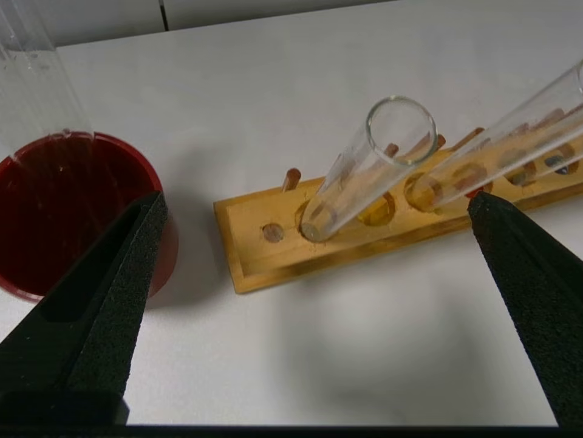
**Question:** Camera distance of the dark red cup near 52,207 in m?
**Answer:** 0.208 metres.

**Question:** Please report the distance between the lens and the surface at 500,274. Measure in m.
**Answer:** 0.106 metres.

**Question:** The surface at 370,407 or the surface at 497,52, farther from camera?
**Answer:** The surface at 497,52.

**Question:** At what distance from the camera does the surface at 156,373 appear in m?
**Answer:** 0.242 metres.

